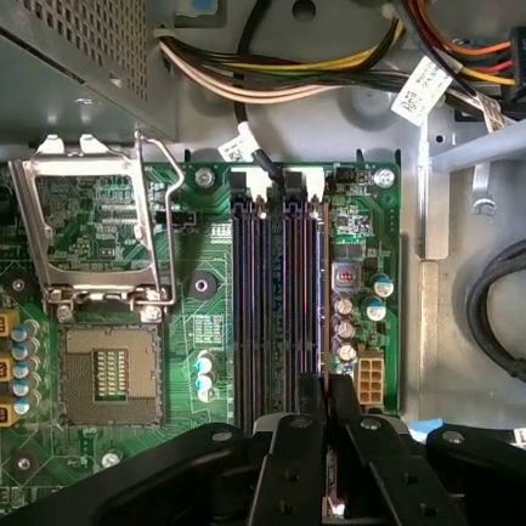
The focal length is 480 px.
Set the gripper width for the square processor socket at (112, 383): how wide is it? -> about 39 mm
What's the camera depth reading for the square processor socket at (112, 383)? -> about 195 mm
